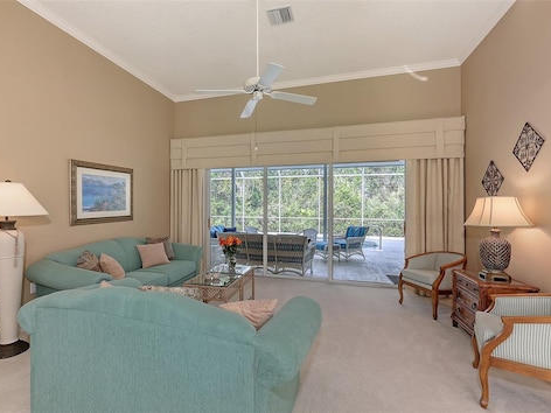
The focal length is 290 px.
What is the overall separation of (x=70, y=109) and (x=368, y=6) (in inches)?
148

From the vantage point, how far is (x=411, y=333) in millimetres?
3304

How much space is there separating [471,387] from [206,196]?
15.1 ft

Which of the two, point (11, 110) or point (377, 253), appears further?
point (377, 253)

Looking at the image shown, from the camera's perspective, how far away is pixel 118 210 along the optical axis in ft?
13.8

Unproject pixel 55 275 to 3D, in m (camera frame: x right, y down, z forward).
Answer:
(-2.22, 0.70, 2.64)

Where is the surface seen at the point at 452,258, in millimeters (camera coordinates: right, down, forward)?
(2450, 732, 4322)

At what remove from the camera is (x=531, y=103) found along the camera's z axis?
3.09 meters

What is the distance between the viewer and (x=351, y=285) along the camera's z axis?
5102 millimetres

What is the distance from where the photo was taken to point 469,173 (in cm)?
449

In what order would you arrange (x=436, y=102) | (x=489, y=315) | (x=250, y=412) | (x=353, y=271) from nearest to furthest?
(x=250, y=412) < (x=489, y=315) < (x=436, y=102) < (x=353, y=271)

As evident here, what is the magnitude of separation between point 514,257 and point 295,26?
3.58 metres

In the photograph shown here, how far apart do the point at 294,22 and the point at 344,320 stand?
11.9 ft

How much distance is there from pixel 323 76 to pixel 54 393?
523 centimetres

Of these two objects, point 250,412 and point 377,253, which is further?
point 377,253

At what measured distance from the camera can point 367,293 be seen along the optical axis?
15.3ft

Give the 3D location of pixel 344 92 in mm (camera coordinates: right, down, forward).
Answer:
(1147, -1944, 5032)

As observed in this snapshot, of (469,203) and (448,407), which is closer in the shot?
(448,407)

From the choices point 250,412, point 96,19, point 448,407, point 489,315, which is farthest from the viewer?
point 96,19

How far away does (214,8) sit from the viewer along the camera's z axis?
10.2 feet

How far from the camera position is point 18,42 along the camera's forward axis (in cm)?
275

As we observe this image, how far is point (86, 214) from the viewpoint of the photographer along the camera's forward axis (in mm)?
3629

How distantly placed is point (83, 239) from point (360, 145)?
4.42 meters
